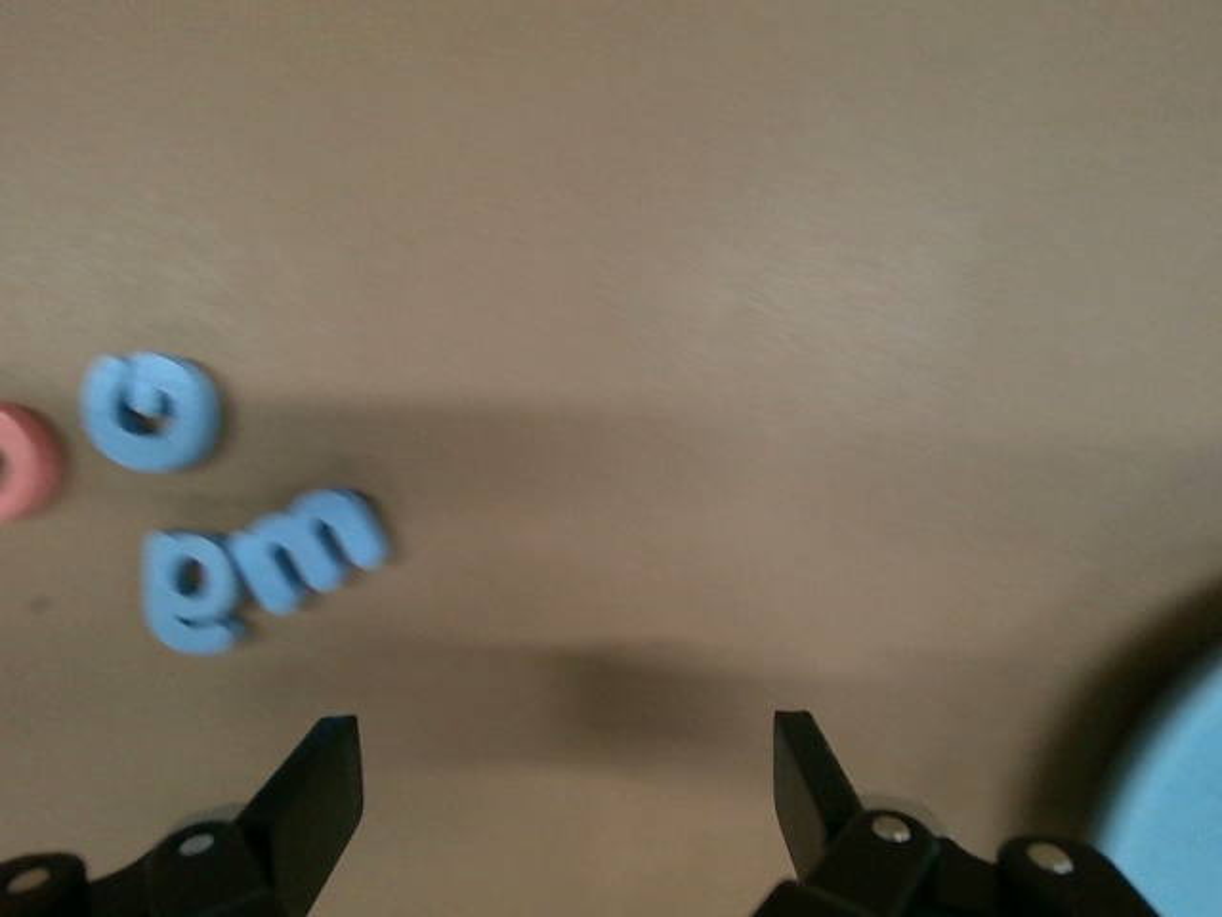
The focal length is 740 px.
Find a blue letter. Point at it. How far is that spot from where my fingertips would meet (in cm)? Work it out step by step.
Where the fingertips would meet: pixel (566, 730), depth ~ 16.4 cm
Blue letter: pixel (298, 545), depth ~ 19.8 cm
Forward = object depth - fingertip depth = 19.8 - 16.4 = 3.4 cm
Right of the fingertips ~ -7.4 cm
Down from the fingertips ~ -3.7 cm
Straight-line distance = sqrt(forward**2 + right**2 + down**2) = sqrt(3.4**2 + (-7.4)**2 + (-3.7)**2) = 8.9 cm
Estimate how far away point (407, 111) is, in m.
0.194
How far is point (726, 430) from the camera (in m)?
0.202
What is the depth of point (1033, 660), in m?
0.208
